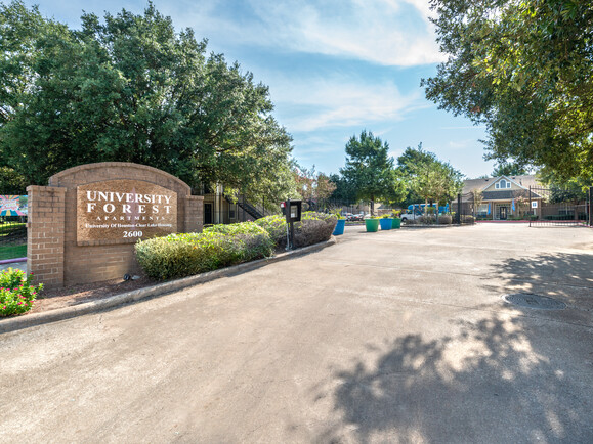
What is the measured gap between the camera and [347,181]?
136 ft

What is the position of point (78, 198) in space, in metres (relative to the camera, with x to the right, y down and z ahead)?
(-4.58, -0.48, 5.66)

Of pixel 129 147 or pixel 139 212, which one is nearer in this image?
pixel 139 212

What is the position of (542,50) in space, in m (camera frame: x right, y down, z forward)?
(3.88, -2.72, 4.65)

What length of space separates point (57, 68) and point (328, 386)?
15.8 m

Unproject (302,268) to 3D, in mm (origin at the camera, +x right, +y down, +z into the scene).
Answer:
(145, 1219, 7365)

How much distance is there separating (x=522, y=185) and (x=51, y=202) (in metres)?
54.5

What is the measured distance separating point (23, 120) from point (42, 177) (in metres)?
2.80

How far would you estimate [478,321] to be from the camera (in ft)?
12.8

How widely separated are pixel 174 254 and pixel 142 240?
1.46 m

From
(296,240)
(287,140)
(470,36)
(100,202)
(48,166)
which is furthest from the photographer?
(287,140)

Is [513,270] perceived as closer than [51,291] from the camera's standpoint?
No

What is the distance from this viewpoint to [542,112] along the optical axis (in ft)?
24.0

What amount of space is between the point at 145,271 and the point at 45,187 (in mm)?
2509

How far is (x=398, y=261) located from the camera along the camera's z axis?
8.15 meters

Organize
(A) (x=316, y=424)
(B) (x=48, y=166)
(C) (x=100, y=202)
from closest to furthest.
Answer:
(A) (x=316, y=424)
(C) (x=100, y=202)
(B) (x=48, y=166)

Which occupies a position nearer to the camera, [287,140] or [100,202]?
[100,202]

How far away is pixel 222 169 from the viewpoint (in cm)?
1499

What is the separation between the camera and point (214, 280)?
20.4 feet

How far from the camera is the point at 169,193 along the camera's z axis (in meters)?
7.23

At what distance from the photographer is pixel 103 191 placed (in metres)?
5.99

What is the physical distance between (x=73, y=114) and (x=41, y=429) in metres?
12.2

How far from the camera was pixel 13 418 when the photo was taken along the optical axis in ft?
6.95
